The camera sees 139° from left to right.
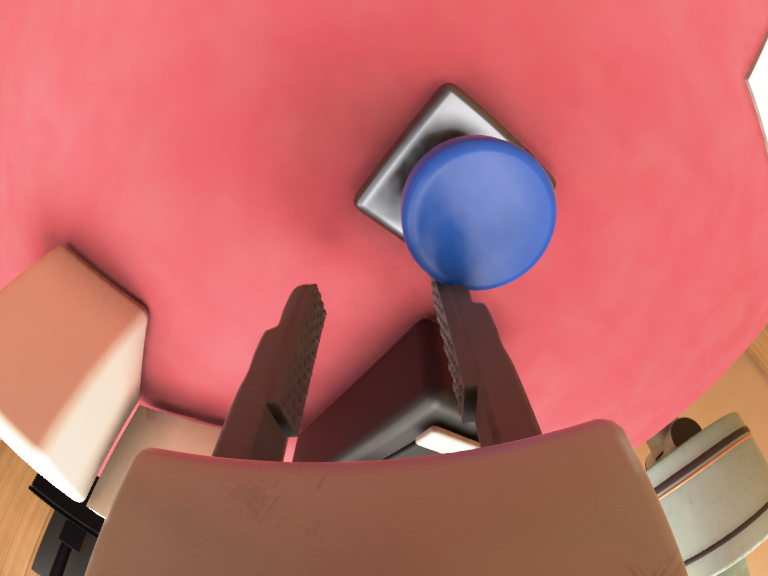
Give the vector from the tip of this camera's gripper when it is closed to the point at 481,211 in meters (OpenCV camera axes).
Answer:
(0.032, -0.019, -0.045)

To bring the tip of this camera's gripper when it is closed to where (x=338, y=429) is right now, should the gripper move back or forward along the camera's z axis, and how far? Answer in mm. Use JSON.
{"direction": "forward", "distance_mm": 39}

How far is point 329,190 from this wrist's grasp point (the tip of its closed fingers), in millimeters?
45

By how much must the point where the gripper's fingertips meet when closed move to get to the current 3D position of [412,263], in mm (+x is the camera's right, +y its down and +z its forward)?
(17, -8, 21)

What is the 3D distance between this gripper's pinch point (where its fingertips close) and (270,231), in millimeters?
59

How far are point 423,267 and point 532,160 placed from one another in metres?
0.048

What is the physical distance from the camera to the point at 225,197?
0.138m

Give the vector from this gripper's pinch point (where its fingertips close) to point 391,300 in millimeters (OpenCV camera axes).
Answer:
(7, 11, 33)

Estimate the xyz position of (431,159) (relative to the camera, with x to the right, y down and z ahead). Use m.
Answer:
(0.014, -0.037, 0.085)

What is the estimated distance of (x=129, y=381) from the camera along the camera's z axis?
0.181m

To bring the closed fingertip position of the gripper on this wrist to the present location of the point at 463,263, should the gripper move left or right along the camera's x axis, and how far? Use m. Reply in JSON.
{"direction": "right", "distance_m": 0.029}

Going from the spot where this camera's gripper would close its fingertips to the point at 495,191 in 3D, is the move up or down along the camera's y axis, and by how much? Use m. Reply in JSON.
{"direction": "up", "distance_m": 0.024}

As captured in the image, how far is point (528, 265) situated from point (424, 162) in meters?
0.048

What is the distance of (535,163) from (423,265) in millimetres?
48

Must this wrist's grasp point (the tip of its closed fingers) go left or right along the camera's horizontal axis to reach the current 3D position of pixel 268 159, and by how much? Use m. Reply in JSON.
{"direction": "left", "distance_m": 0.049}

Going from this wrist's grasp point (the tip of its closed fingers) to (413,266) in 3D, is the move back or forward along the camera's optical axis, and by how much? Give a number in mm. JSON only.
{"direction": "forward", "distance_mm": 22}

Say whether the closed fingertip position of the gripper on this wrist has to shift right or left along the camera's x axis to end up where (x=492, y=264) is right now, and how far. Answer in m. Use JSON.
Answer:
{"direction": "right", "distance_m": 0.038}

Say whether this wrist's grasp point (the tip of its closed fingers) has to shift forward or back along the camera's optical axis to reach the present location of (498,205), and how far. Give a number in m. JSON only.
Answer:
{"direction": "back", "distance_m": 0.046}

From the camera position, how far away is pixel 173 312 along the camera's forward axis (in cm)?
17.7

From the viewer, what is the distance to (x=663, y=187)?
124 mm
